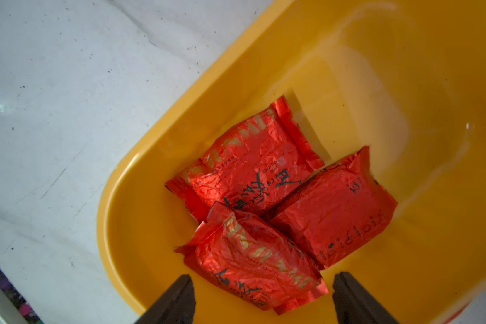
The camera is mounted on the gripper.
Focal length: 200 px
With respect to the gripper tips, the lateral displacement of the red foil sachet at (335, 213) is 5 cm to the right.
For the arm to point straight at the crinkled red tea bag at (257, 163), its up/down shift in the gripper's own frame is 3 cm up.
